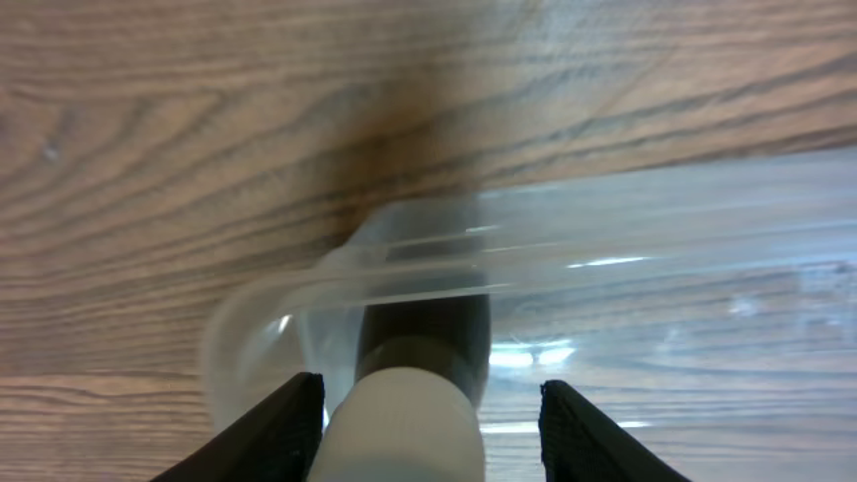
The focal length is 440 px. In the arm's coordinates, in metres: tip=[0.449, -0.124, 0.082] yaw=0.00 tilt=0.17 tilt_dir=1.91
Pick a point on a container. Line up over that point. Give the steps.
Container: pixel (664, 275)
Where the gripper would land: (441, 263)
Error right in the image ≈ 0.090 m
Error up in the image ≈ -0.003 m
Image right, in the arm's axes = (cos(yaw), sin(yaw)) = (cos(0.00), sin(0.00)) = (1.000, 0.000)
Image up, in the arm's axes = (-sin(yaw), cos(yaw)) = (0.000, 1.000)
Move = error right × image right + error up × image up = 0.090 × (1.000, 0.000) + (-0.003) × (0.000, 1.000) = (0.090, -0.003) m
Target = tip + move = (0.449, -0.124) + (0.090, -0.003) = (0.539, -0.127) m
Distance to move = √(0.090² + (-0.003)²) = 0.090 m
Lined up before moving (within 0.02 m)? 0.090 ≥ 0.02, so no
